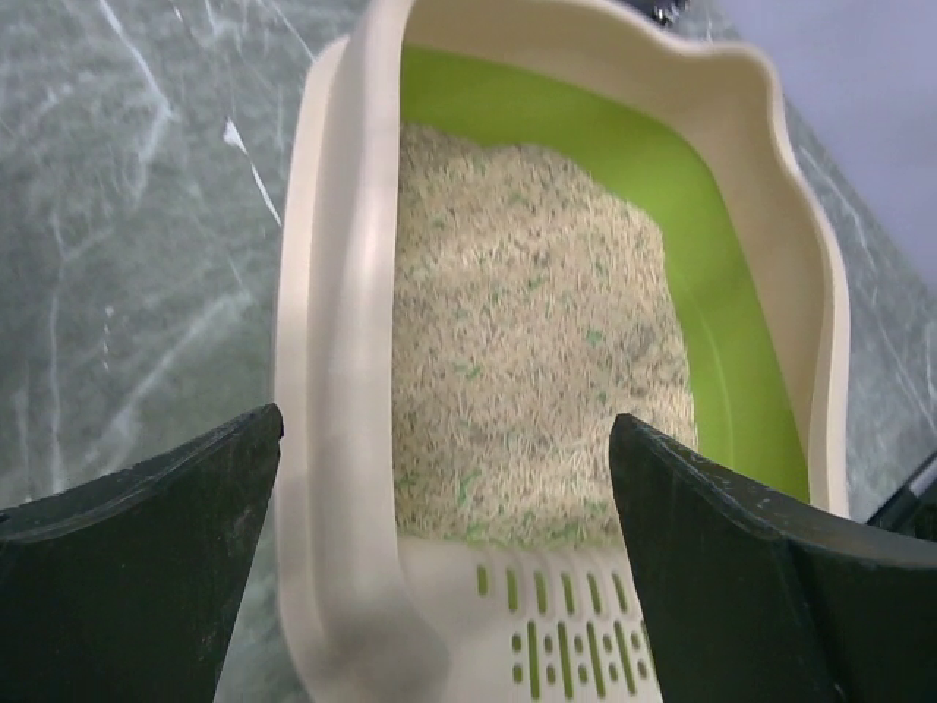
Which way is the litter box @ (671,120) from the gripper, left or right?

right

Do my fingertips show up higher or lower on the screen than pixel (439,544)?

higher

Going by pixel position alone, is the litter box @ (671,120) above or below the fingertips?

above

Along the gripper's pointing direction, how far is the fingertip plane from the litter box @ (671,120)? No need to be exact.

277 mm

